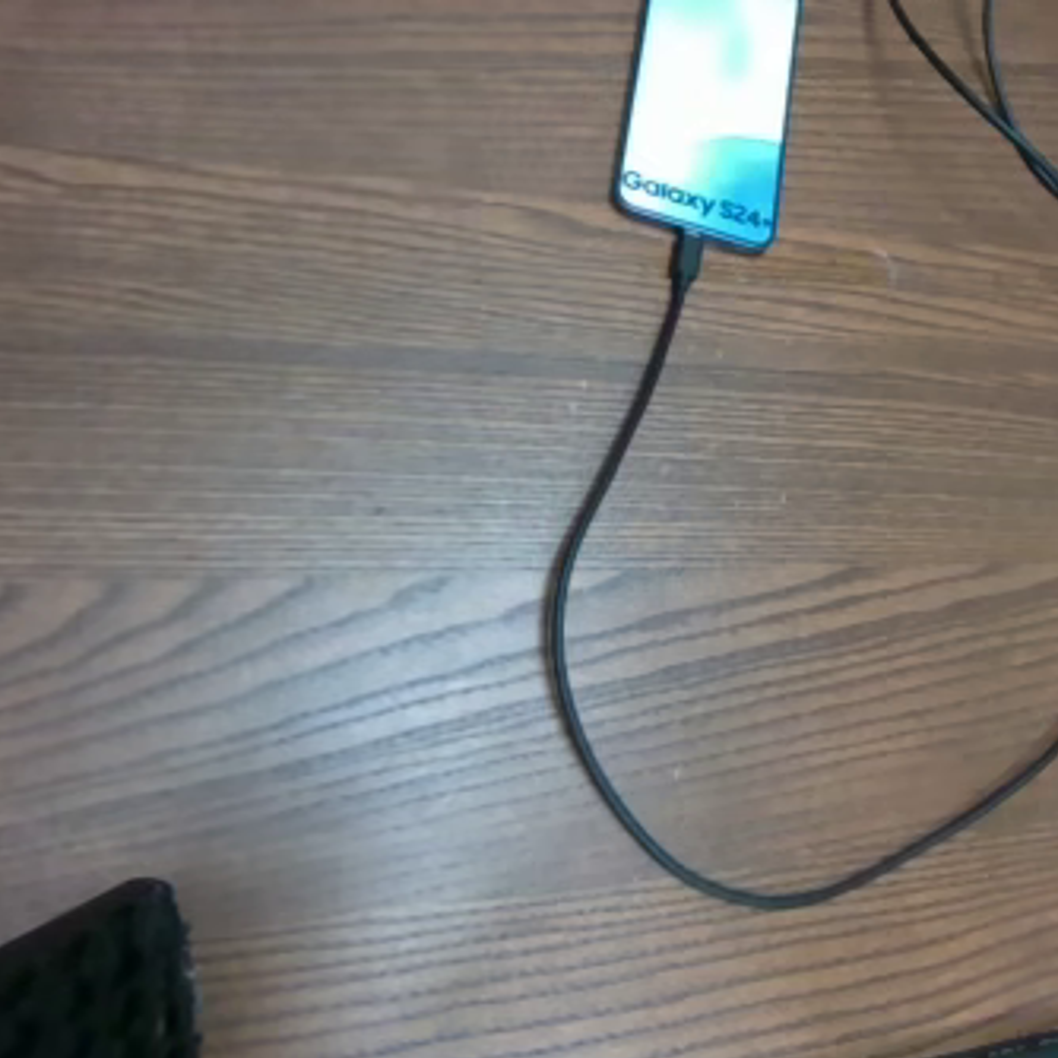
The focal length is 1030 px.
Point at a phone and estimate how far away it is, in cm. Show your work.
Position in the image: (717, 61)
Opposite edges: (630, 109), (788, 127)
Apparent span = sqrt((788 - 630)**2 + (127 - 109)**2) = 159 px
Actual span ~ 7.5 cm
Distance = focal length * actual span / apparent span = 1030 * 7.5 / 159 = 48.6 cm
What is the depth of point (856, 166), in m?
0.50
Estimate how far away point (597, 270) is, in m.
0.44
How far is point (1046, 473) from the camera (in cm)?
50.0
